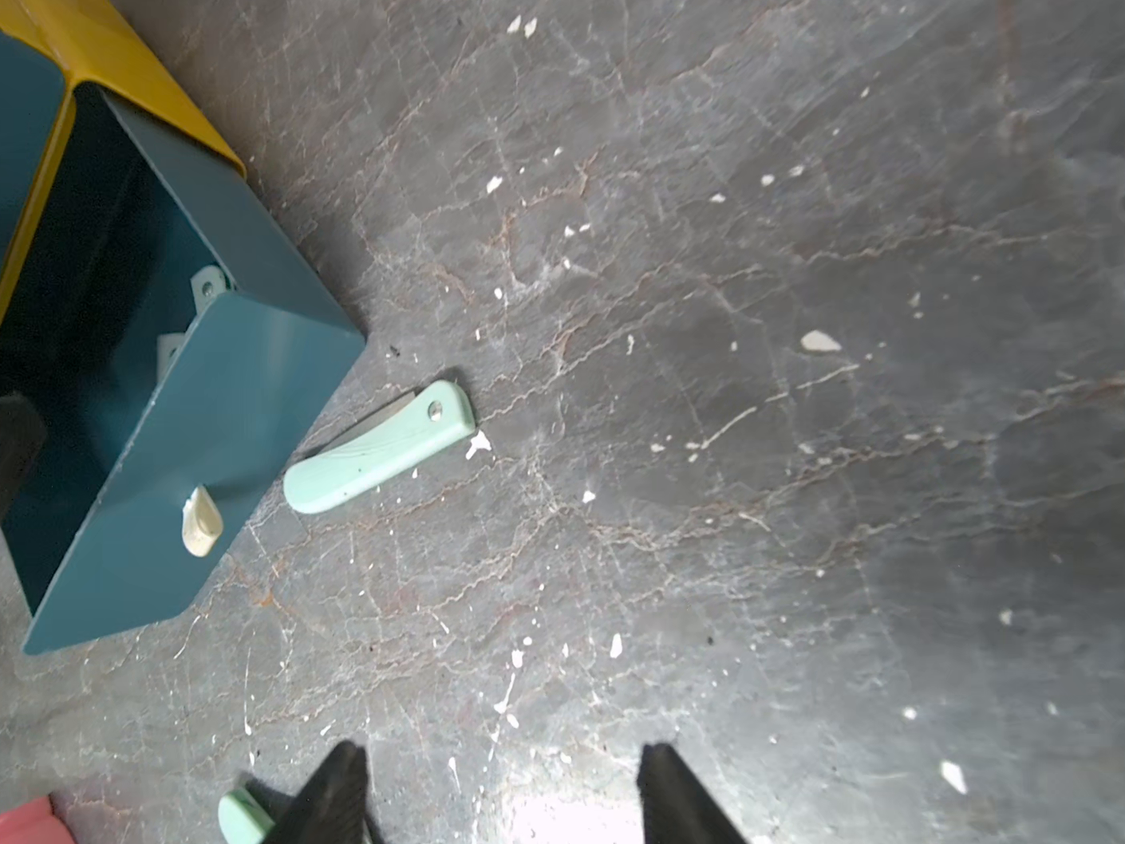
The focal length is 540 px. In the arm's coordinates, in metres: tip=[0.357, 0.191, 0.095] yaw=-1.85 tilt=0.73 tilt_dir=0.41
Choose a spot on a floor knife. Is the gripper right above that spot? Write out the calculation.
Floor knife: at (379, 456)
Spot straight below the gripper: (642, 654)
Gap right in the picture ≈ -0.100 m
Gap up in the picture ≈ 0.060 m
Picture right, in the arm's axes = (cos(yaw), sin(yaw)) = (cos(-1.85), sin(-1.85)) = (-0.276, -0.961)
Picture up, in the arm's axes = (-sin(yaw), cos(yaw)) = (0.961, -0.276)
Move = gap right * picture right + gap up * picture up = -0.100 * (-0.276, -0.961) + 0.060 * (0.961, -0.276) = (0.085, 0.080) m
Target = tip + move = (0.357, 0.191) + (0.085, 0.080) = (0.442, 0.271) m
Distance to move = sqrt(0.085^2 + 0.080^2) = 0.117 m
Lined up (within 0.02 m)? 0.117 >= 0.02, so no
